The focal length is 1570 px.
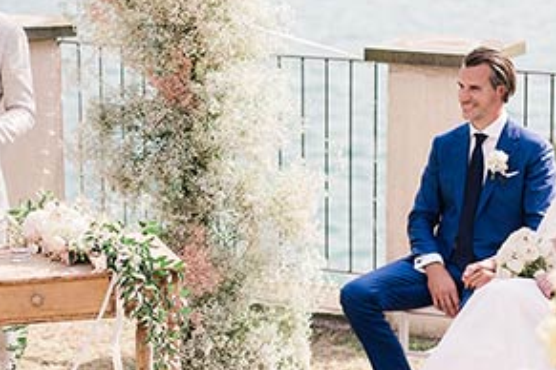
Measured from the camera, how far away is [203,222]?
6849 mm

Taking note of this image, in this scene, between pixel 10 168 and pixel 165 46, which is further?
pixel 10 168

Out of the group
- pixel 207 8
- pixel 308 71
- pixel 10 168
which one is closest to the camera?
pixel 207 8

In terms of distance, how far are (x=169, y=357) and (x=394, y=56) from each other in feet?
7.41

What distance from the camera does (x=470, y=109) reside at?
621 centimetres

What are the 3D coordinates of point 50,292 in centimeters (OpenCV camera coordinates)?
(-79, 38, 548)

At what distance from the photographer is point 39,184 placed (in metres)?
7.94

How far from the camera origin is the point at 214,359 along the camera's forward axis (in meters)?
6.83

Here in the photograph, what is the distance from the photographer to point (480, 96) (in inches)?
243

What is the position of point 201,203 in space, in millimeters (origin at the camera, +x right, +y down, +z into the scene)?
(-330, 78, 6788)

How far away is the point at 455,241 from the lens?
6.33 m

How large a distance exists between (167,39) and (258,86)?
0.45m

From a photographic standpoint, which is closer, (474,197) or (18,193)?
(474,197)

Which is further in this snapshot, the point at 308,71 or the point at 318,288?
the point at 308,71

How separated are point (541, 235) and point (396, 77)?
5.47 feet

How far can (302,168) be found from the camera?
6984 millimetres

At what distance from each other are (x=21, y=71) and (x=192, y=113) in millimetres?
871

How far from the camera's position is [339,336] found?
772 cm

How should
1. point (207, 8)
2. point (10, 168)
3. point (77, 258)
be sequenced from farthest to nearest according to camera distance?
point (10, 168)
point (207, 8)
point (77, 258)

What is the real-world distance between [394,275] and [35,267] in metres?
1.54

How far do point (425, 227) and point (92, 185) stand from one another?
1.55m

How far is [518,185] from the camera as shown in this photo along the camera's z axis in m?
6.23

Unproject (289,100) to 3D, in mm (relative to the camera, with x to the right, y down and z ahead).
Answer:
(50, -373, 6892)
